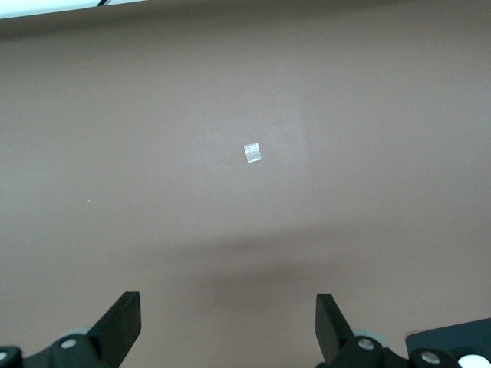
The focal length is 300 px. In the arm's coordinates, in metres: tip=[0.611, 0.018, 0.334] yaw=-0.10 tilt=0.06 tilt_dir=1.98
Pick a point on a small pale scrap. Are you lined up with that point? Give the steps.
Small pale scrap: pixel (252, 152)
Going straight down, the gripper lands at: (248, 216)
Gap right in the image ~ 0.008 m
Gap up in the image ~ 0.109 m
Image right, in the arm's axes = (cos(yaw), sin(yaw)) = (cos(-0.10), sin(-0.10)) = (0.995, -0.100)
Image up, in the arm's axes = (-sin(yaw), cos(yaw)) = (0.100, 0.995)
Move = gap right * image right + gap up * image up = 0.008 * (0.995, -0.100) + 0.109 * (0.100, 0.995) = (0.019, 0.108) m
New position = tip + move = (0.611, 0.018) + (0.019, 0.108) = (0.630, 0.126) m
Distance to move = sqrt(0.019**2 + 0.108**2) = 0.110 m
Lined up (within 0.02 m)? 0.110 >= 0.02, so no
